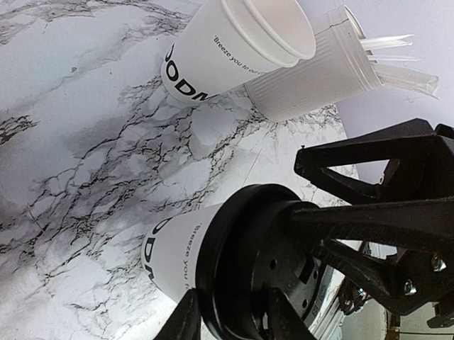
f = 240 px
the cup at pixel (237, 40) approach-axis distance ahead of gripper (inches)	4
the cup at pixel (237, 40) height off gripper centerline, wrist view (inches; positive means up)	+4
